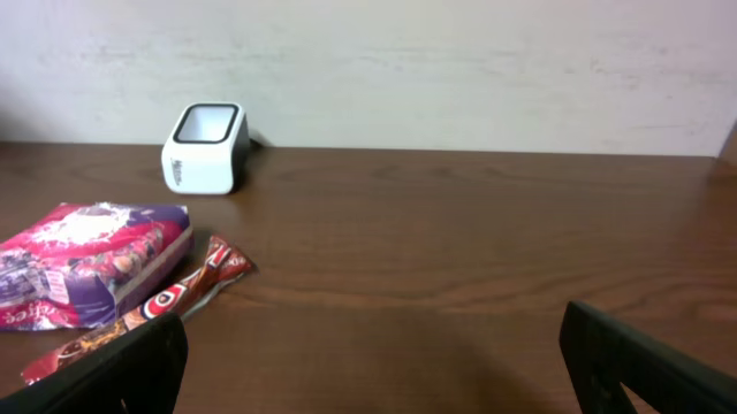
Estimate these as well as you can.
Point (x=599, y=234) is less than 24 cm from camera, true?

No.

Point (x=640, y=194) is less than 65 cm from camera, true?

Yes.

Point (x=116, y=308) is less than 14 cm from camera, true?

No.

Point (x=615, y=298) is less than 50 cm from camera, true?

Yes.

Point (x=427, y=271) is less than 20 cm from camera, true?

No.

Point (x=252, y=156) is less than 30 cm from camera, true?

No.

